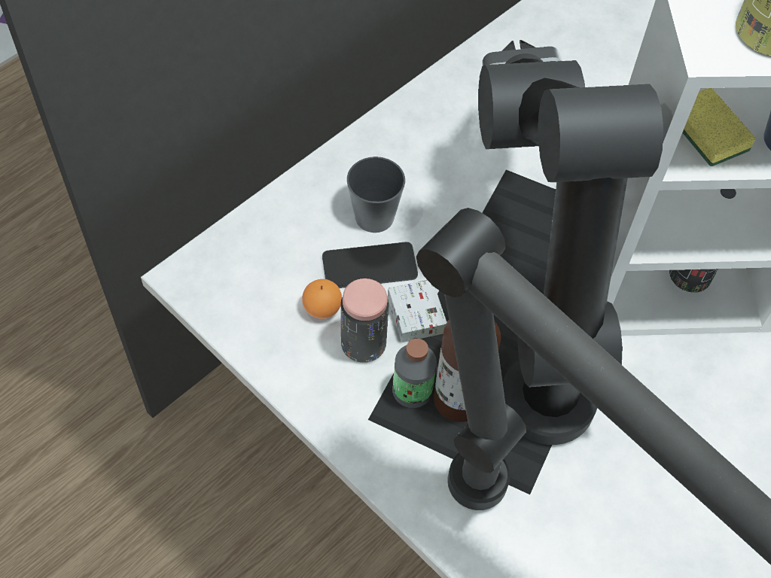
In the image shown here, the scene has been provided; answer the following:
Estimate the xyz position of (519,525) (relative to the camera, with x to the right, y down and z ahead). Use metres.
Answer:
(0.184, 0.325, 1.476)

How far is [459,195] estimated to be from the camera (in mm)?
1774

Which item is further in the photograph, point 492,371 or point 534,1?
point 534,1

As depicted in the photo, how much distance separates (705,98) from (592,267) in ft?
0.883

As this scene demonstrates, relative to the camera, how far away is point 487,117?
134.3 cm

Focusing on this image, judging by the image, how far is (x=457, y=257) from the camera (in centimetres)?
107.8

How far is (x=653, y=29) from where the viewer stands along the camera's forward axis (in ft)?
4.179

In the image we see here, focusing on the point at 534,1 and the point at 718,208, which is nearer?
the point at 718,208

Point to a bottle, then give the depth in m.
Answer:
[414,374], 1.486 m

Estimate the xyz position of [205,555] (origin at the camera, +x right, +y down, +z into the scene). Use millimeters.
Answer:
(-357, 529, 2138)

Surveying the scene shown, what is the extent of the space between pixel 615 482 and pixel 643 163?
523mm

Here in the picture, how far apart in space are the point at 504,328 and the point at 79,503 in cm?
104.1

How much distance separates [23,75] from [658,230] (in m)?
1.910

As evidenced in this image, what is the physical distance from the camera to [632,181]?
4.518 feet

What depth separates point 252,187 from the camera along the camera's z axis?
78.41 inches

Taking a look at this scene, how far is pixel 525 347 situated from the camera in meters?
1.426

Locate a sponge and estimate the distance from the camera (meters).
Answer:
(716, 129), 1.327 meters

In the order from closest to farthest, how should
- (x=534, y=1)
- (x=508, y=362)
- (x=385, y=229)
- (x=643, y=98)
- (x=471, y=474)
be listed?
1. (x=643, y=98)
2. (x=471, y=474)
3. (x=508, y=362)
4. (x=385, y=229)
5. (x=534, y=1)

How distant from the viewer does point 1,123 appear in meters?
2.708
